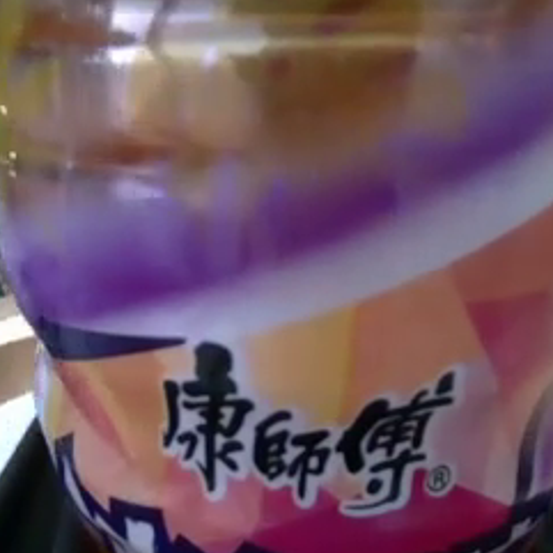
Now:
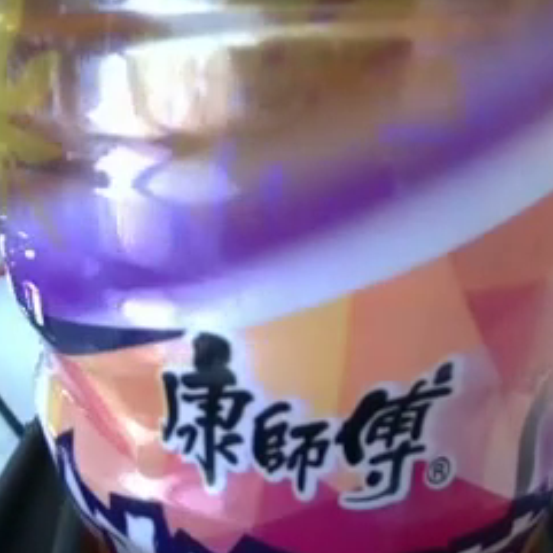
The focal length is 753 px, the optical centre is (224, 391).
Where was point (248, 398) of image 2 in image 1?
moved
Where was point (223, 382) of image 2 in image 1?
moved
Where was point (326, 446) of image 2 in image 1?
moved
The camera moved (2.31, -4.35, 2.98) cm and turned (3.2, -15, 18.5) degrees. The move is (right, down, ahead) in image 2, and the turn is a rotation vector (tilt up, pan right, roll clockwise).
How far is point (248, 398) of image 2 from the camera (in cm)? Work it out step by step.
Same point in image 1: it moved, so can't triangulate
Depth by eye ≈ 6.7 cm
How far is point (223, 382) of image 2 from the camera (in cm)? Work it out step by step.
Same point in image 1: it moved, so can't triangulate
Depth by eye ≈ 6.6 cm
